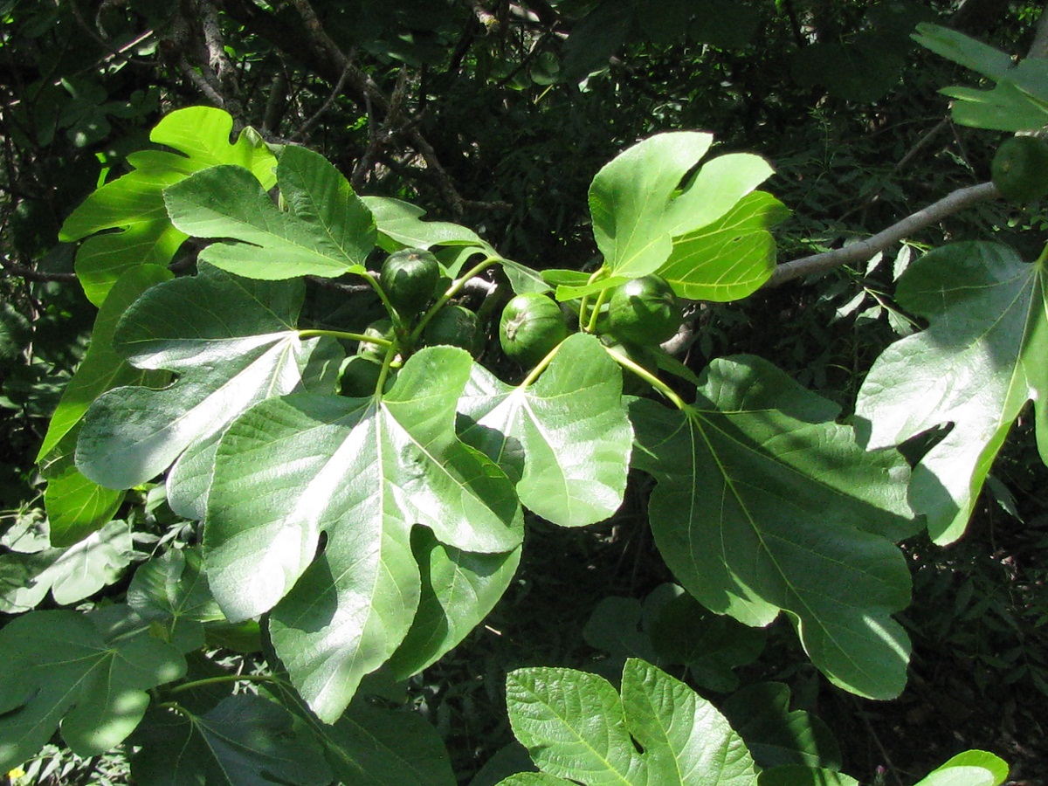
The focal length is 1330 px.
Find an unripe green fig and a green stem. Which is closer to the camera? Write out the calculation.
Unripe green fig: pixel (644, 311), depth ≈ 69.9 cm
Green stem: pixel (221, 681), depth ≈ 87.1 cm
Depths: 69.9 < 87.1
Answer: unripe green fig
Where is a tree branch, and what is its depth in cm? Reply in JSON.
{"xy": [885, 235], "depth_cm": 75.5}
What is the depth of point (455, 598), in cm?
63.3
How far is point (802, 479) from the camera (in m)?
0.704
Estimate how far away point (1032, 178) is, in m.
0.709
